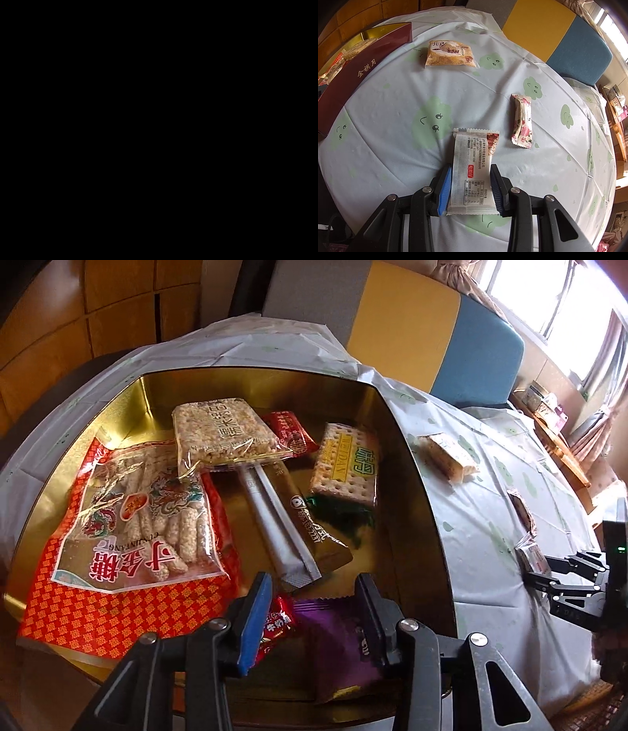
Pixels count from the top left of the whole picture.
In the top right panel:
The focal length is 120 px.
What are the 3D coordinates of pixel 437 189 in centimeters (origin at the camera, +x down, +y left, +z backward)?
(4.5, 2.5, -7.4)

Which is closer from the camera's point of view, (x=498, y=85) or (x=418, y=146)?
(x=418, y=146)

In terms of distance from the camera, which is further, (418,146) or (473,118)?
(473,118)

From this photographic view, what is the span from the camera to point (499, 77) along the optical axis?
0.192 metres

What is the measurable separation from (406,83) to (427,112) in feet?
0.199

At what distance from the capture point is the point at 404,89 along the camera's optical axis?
0.467ft

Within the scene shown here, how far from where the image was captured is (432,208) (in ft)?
0.198

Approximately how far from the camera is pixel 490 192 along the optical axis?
0.336 ft

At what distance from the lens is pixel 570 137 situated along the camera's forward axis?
178 millimetres

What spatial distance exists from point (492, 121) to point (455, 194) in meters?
0.095

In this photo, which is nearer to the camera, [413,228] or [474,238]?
[413,228]

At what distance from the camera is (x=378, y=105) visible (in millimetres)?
124

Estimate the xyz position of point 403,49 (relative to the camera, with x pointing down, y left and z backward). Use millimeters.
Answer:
(-167, 146, -185)

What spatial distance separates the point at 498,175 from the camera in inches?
3.78

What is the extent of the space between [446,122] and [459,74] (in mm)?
85

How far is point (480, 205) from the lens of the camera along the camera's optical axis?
3.82 inches

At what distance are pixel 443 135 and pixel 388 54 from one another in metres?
0.201
